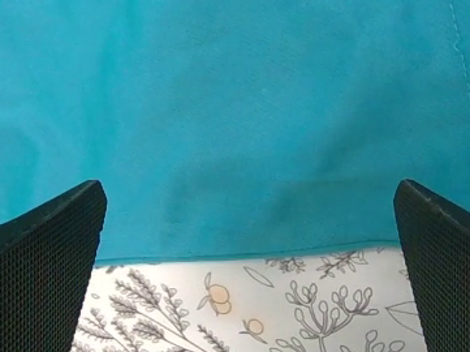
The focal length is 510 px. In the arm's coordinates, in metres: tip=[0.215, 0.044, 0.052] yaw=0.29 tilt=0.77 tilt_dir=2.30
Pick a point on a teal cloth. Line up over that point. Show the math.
Teal cloth: at (250, 16)
Spot straight below the gripper: (298, 155)
Offset right in the image ~ -0.019 m
Offset up in the image ~ 0.051 m
Image right, in the arm's axes = (cos(yaw), sin(yaw)) = (cos(0.29), sin(0.29)) = (0.958, 0.286)
Image up, in the arm's axes = (-sin(yaw), cos(yaw)) = (-0.286, 0.958)
Move = offset right * image right + offset up * image up = -0.019 * (0.958, 0.286) + 0.051 * (-0.286, 0.958) = (-0.033, 0.043) m
New position = tip + move = (0.215, 0.044) + (-0.033, 0.043) = (0.182, 0.087) m
Length of the move = sqrt((-0.033)**2 + 0.043**2) = 0.054 m
Lined up already (within 0.02 m)? 0.054 >= 0.02, so no
